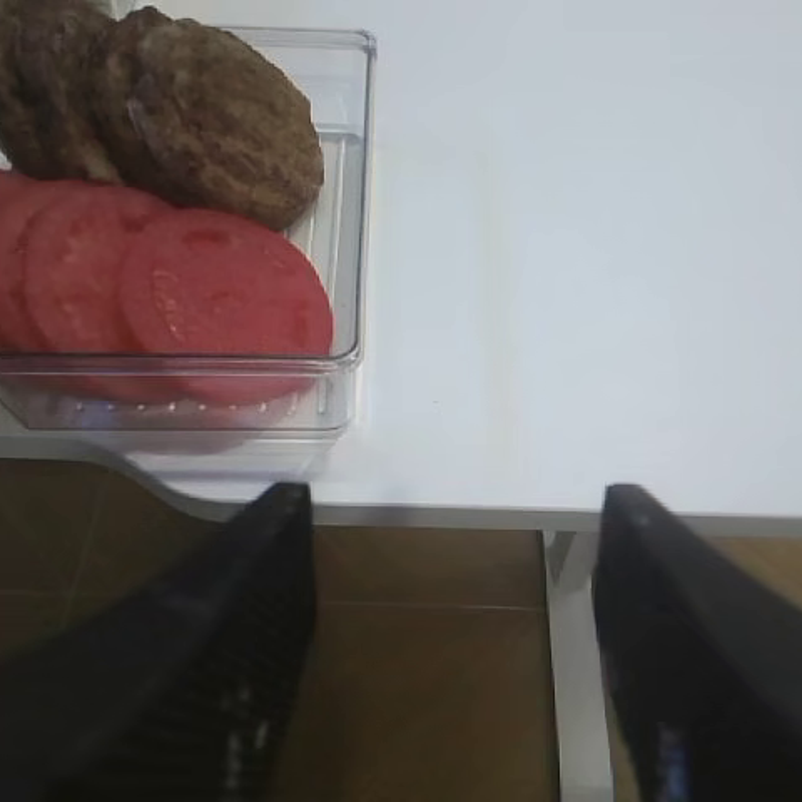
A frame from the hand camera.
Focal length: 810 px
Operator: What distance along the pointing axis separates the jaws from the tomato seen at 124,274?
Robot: 6.5 inches.
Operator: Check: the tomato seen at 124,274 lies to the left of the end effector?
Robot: yes
